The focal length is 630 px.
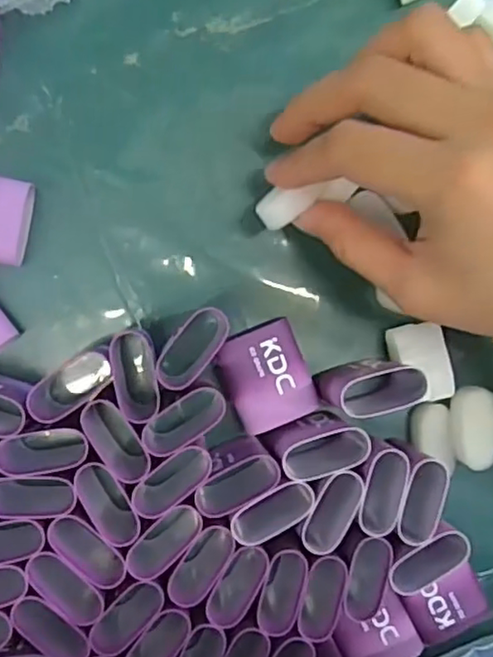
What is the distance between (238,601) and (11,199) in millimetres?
186

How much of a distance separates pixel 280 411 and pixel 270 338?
1.23 inches

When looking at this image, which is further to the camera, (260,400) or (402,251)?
(260,400)

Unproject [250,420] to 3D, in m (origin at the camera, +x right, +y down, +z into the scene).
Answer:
(0.002, 0.039, 0.265)

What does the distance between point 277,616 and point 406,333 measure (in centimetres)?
12.9

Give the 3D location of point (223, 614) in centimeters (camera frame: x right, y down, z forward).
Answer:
(-0.9, 11.5, 24.7)

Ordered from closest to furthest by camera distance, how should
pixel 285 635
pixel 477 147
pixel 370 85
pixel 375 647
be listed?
1. pixel 477 147
2. pixel 370 85
3. pixel 285 635
4. pixel 375 647

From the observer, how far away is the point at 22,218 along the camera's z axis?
0.251 metres

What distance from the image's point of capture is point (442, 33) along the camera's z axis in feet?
0.694

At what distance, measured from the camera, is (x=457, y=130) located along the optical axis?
0.201 metres

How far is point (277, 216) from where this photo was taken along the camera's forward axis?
25.3cm

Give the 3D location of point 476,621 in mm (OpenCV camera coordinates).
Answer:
(101, 129, 278)

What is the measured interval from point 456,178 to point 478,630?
0.200 m

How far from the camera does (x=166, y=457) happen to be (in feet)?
0.769

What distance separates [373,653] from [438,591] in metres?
0.039

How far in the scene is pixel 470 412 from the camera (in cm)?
27.1

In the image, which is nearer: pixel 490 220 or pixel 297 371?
pixel 490 220

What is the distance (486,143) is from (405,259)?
0.153ft

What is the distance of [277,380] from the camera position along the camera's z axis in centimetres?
26.4

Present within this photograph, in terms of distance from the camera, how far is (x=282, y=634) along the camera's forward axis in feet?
0.796

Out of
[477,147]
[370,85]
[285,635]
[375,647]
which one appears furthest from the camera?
[375,647]

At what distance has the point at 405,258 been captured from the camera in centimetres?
22.6

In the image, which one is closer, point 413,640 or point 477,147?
point 477,147
